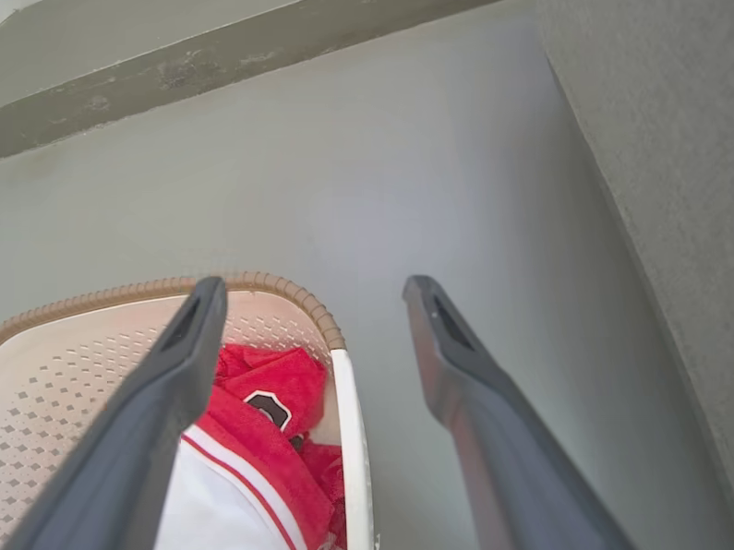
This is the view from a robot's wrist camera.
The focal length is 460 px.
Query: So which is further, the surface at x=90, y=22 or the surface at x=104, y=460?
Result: the surface at x=90, y=22
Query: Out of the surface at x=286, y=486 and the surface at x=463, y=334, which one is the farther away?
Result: the surface at x=286, y=486
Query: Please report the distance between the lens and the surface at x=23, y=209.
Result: around 51.8 cm
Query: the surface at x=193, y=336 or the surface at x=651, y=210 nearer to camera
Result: the surface at x=193, y=336
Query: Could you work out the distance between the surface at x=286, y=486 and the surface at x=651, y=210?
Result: around 23.7 cm
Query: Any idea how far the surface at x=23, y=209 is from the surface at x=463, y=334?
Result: around 63.3 cm
